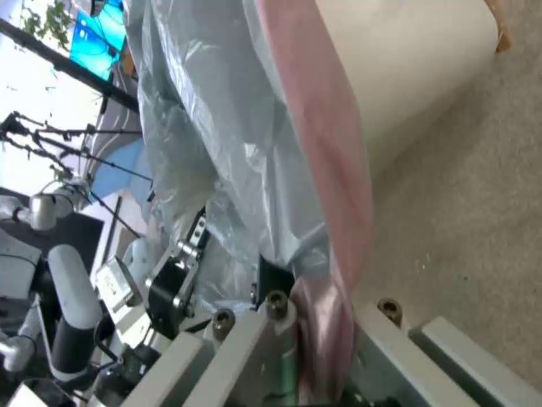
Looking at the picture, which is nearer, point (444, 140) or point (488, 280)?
point (488, 280)

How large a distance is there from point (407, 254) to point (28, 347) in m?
1.608

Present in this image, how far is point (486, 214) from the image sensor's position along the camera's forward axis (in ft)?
1.202

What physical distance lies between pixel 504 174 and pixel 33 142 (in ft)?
8.985

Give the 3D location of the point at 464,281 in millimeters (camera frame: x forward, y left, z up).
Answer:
(364, -260, -80)

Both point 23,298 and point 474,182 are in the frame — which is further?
point 23,298

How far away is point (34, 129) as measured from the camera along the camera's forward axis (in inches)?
81.80

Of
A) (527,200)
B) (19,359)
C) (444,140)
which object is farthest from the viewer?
(19,359)

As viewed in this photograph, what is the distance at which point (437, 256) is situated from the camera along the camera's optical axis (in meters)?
0.405

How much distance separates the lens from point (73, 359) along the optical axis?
1.087 meters

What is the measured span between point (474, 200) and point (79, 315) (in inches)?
51.69

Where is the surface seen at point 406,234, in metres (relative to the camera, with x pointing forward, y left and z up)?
(0.458, -0.227, -0.041)

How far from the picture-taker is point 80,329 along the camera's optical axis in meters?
1.078

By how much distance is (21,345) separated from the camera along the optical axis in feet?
4.022

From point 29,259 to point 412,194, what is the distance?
1.577 metres

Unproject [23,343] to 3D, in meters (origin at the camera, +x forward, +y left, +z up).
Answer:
(1.235, 1.123, -0.485)

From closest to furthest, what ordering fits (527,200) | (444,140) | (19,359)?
(527,200) < (444,140) < (19,359)

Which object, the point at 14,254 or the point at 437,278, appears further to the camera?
the point at 14,254

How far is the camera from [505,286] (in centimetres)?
32.9

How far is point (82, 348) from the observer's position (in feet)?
3.605

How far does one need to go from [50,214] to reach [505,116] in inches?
58.10

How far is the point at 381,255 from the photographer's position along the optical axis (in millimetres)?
489

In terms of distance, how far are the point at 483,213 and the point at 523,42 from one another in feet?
0.636
